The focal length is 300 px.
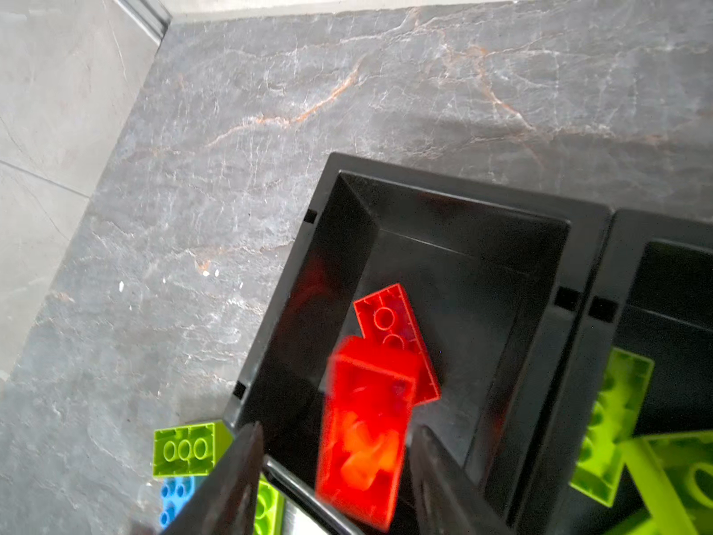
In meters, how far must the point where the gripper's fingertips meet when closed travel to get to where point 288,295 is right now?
0.070

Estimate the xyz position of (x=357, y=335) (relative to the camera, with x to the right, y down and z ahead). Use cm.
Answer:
(0.0, 4.3, 20.5)

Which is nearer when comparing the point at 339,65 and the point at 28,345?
the point at 339,65

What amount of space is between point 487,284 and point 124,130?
491 mm

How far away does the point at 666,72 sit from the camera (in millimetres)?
184

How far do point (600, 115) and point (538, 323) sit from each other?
156 millimetres

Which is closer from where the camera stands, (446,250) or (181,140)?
(446,250)

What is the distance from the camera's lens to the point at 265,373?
14.8 centimetres

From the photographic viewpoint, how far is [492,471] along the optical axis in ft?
0.340

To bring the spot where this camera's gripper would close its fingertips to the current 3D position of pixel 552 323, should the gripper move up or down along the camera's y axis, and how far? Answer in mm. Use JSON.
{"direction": "up", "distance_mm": 33}

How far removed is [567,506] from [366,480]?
4.05 inches

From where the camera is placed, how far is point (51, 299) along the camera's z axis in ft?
1.227

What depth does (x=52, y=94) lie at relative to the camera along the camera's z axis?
1.282 feet

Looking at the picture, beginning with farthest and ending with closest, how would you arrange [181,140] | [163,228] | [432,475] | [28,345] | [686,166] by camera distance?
[28,345], [181,140], [163,228], [686,166], [432,475]

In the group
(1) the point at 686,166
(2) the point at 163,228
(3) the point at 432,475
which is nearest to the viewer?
(3) the point at 432,475

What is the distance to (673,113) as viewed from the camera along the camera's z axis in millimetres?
178

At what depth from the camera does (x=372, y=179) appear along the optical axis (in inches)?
5.66

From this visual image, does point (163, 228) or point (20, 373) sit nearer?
point (163, 228)

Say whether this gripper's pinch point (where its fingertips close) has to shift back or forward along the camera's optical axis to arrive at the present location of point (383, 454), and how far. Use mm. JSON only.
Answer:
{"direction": "forward", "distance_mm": 33}

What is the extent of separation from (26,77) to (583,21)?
2.002ft

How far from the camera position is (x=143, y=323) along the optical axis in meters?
0.297

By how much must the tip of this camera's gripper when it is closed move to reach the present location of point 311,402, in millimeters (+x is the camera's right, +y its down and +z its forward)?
(-25, 37, 112)

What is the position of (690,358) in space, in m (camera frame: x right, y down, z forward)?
(0.156, 0.040, 0.150)

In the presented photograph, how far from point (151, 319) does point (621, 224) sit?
35.8 centimetres

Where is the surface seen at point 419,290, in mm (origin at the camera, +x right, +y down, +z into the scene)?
(40, 14, 199)

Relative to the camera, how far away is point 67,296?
0.361 meters

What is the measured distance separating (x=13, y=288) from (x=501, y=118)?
25.60 inches
